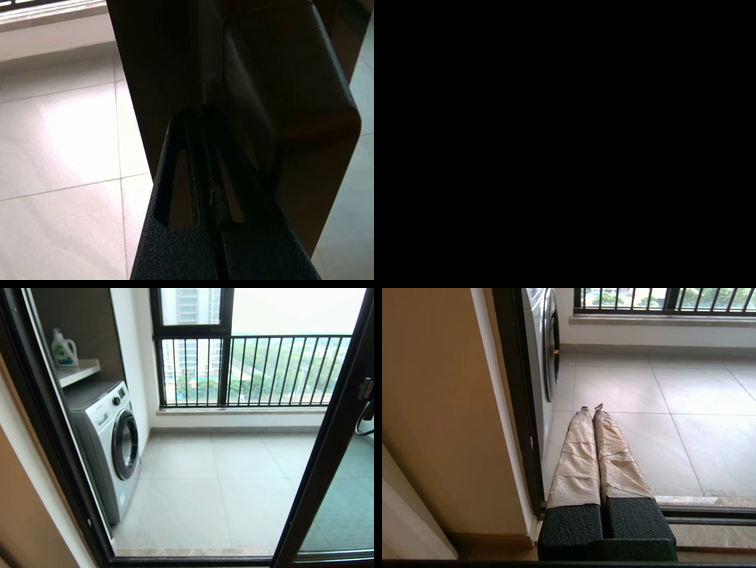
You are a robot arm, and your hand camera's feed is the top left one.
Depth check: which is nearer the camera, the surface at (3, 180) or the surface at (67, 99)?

the surface at (3, 180)

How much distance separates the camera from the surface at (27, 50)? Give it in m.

~1.83 m

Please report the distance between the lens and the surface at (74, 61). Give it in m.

~1.87 m

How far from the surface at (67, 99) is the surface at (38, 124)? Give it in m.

~0.19 m

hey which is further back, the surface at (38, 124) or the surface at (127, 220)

the surface at (38, 124)

